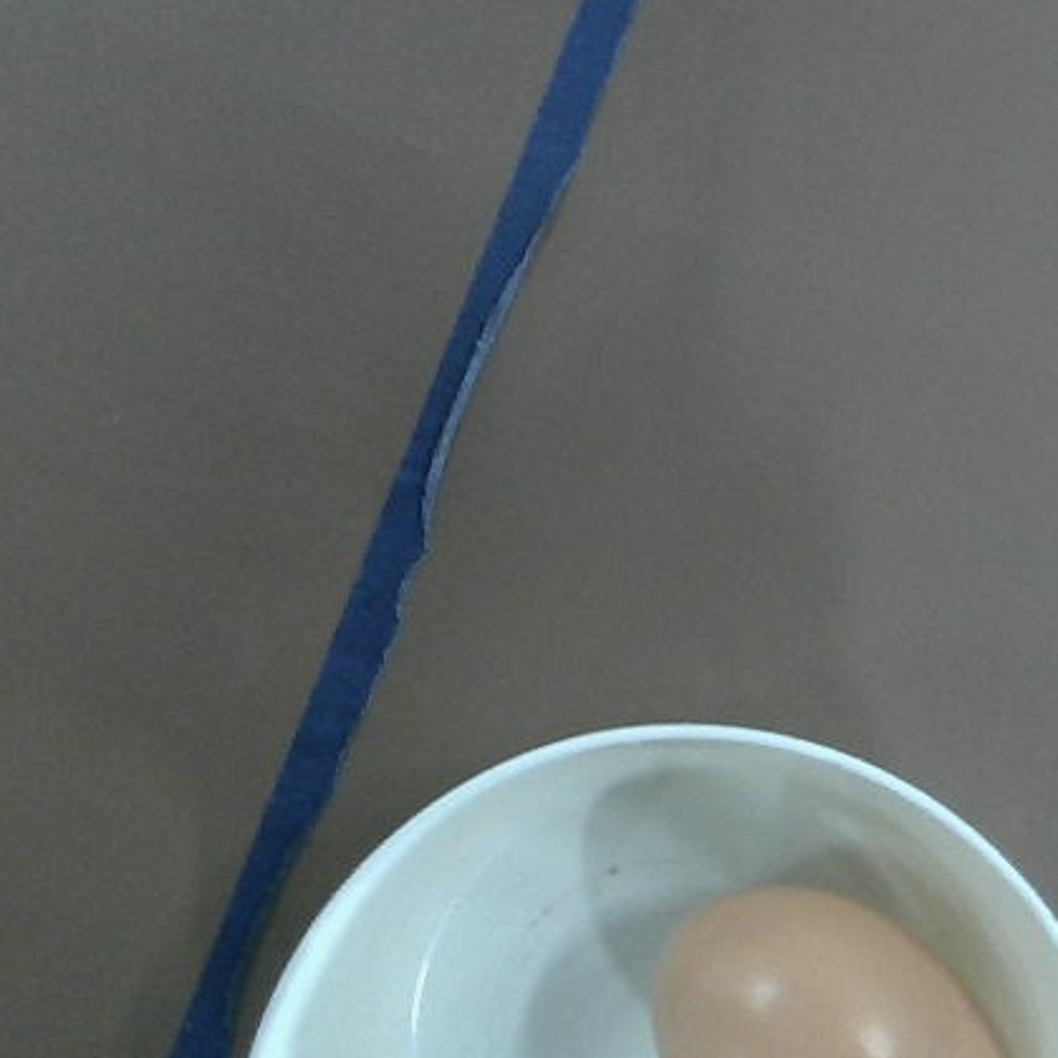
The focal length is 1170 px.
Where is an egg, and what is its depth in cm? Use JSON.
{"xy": [784, 983], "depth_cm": 18.7}
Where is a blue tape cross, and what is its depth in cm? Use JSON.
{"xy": [554, 145], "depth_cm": 21.2}
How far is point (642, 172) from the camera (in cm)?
21.2
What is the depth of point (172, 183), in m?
0.210
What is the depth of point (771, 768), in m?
0.179
